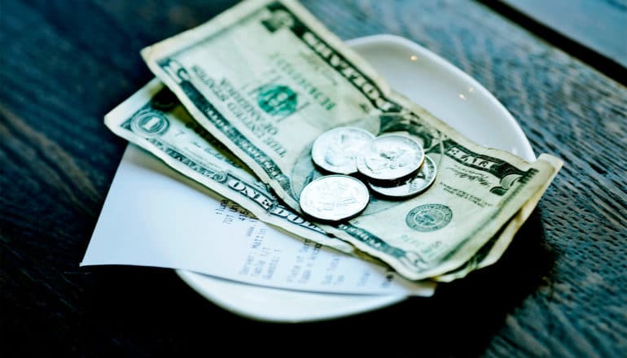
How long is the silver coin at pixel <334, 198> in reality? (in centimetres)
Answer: 2.4 centimetres
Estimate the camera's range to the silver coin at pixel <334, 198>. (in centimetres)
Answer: 28.7 centimetres
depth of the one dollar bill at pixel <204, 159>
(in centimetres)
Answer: 30.7 centimetres
